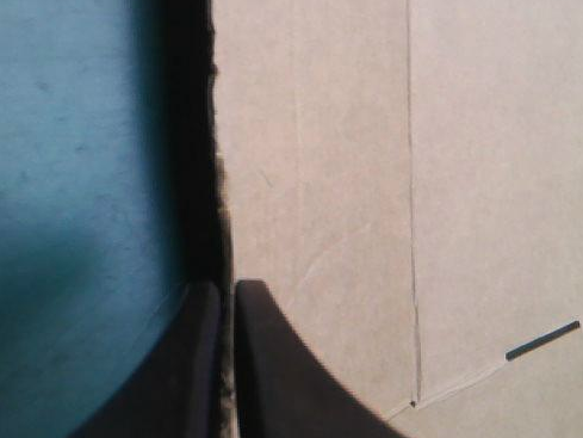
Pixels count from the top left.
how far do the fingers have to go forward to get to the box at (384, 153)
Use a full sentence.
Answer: The gripper's remaining advance to be level with the box at (384, 153) is 4.2 in.
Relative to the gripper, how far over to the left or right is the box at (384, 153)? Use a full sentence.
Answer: The lateral move that lines the hand up with the box at (384, 153) is 2.4 in to the right.
